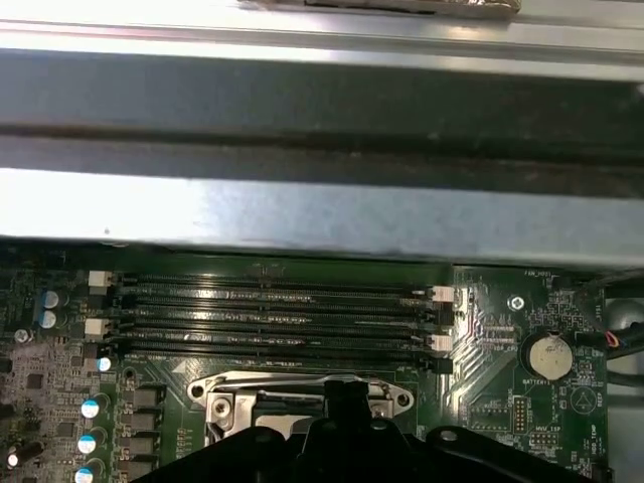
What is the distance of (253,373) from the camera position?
0.181 m

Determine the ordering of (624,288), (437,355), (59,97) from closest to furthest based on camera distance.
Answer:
1. (59,97)
2. (437,355)
3. (624,288)

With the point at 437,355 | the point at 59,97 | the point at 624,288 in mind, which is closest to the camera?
the point at 59,97

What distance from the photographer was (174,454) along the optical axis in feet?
0.584

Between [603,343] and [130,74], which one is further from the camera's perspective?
[603,343]

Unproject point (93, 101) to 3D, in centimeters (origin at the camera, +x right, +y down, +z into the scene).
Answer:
(-2.2, -1.4, 3.9)

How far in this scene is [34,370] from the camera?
181 mm

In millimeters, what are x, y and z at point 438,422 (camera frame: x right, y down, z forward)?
(54, 81, 182)

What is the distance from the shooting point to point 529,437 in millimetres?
182

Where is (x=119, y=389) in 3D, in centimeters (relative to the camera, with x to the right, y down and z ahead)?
(-9.1, 6.6, 18.1)

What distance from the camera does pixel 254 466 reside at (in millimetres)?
95

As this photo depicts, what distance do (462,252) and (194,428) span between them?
6.96 inches

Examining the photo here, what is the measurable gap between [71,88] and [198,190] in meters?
0.016

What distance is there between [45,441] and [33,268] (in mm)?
79

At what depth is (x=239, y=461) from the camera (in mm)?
94

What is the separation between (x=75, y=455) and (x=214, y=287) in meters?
0.097

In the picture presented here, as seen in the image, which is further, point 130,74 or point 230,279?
point 230,279

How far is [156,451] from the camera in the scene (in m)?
0.178

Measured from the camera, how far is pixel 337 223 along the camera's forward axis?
0.129 ft

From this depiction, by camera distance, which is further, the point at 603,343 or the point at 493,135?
the point at 603,343

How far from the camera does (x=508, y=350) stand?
0.185 m

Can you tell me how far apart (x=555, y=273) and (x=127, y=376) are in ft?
0.674

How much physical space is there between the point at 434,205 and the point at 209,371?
167 millimetres
